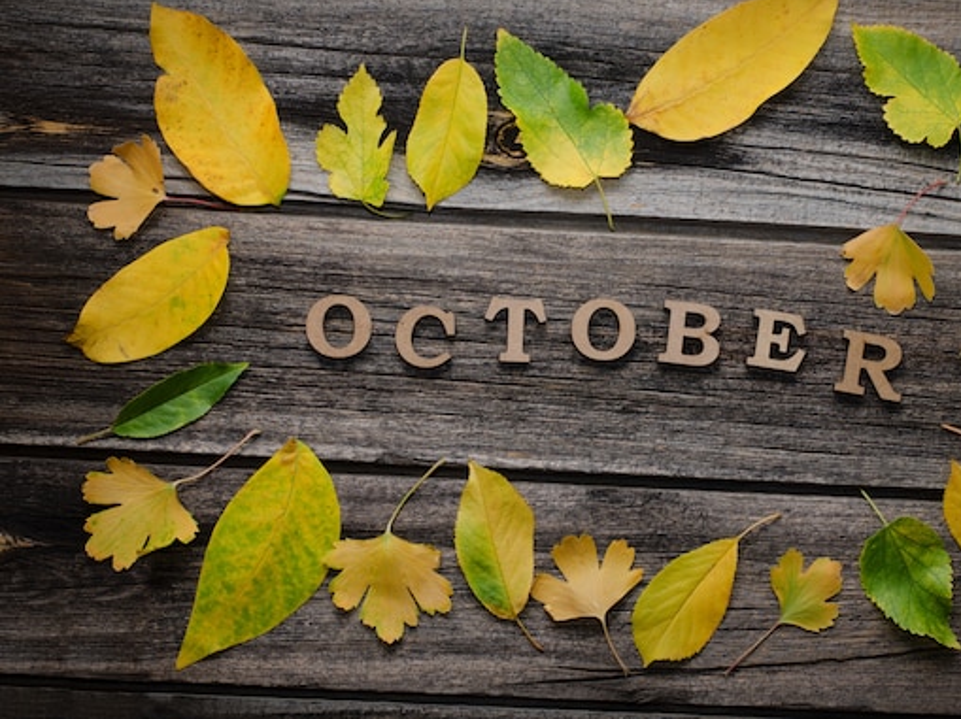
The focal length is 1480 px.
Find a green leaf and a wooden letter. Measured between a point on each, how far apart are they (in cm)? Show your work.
Green leaf: pixel (263, 553), depth: about 48.4 cm
Wooden letter: pixel (869, 365), depth: about 49.3 cm
Gap across the image: about 21.0 cm
Depth gap = 49.3 - 48.4 = 0.9 cm
Distance = sqrt(gap across the image^2 + depth gap^2) = sqrt(21.0^2 + 0.9^2) = 21.0 cm
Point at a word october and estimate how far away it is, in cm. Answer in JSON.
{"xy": [623, 340], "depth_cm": 49.2}
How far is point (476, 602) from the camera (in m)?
0.490
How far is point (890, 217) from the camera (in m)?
0.500
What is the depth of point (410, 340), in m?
0.491
